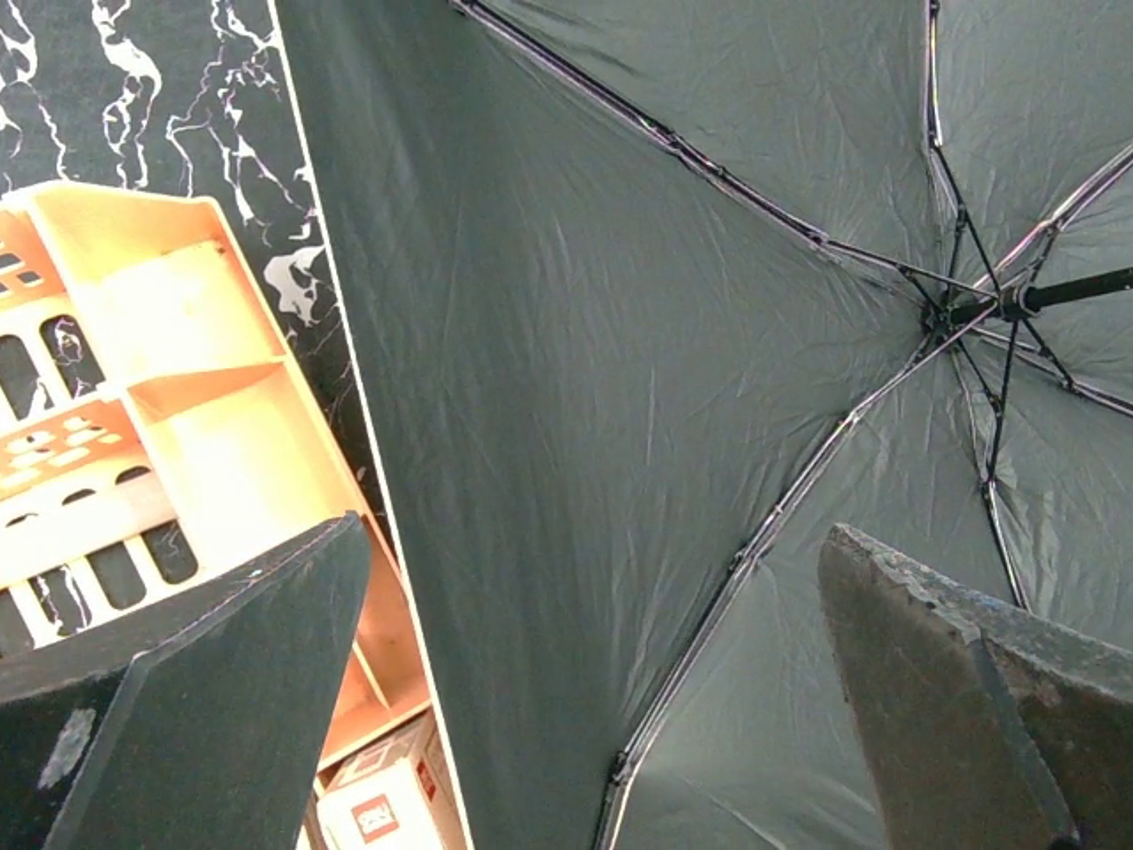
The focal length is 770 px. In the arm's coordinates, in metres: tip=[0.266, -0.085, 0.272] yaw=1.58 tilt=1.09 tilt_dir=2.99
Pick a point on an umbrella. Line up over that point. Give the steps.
Umbrella: pixel (709, 220)
Going straight down, the gripper lands at: (476, 547)
Gap right in the picture ≈ 0.150 m
Gap up in the picture ≈ 0.202 m
Picture right, in the arm's axes = (cos(yaw), sin(yaw)) = (cos(1.58), sin(1.58)) = (-0.009, 1.000)
Picture up, in the arm's axes = (-sin(yaw), cos(yaw)) = (-1.000, -0.009)
Move = gap right × picture right + gap up × picture up = 0.150 × (-0.009, 1.000) + 0.202 × (-1.000, -0.009) = (-0.203, 0.148) m
New position = tip + move = (0.266, -0.085) + (-0.203, 0.148) = (0.063, 0.063) m
Length of the move = √((-0.203)² + 0.148²) = 0.251 m
Lined up to begin with (within 0.02 m)? 0.251 ≥ 0.02, so no
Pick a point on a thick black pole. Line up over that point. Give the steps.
Thick black pole: pixel (1022, 305)
Going straight down, the gripper lands at: (476, 547)
Gap right in the picture ≈ 0.350 m
Gap up in the picture ≈ 0.160 m
Picture right, in the arm's axes = (cos(yaw), sin(yaw)) = (cos(1.58), sin(1.58)) = (-0.009, 1.000)
Picture up, in the arm's axes = (-sin(yaw), cos(yaw)) = (-1.000, -0.009)
Move = gap right × picture right + gap up × picture up = 0.350 × (-0.009, 1.000) + 0.160 × (-1.000, -0.009) = (-0.163, 0.349) m
New position = tip + move = (0.266, -0.085) + (-0.163, 0.349) = (0.103, 0.264) m
Length of the move = √((-0.163)² + 0.349²) = 0.385 m
Lined up to begin with (within 0.02 m)? 0.385 ≥ 0.02, so no
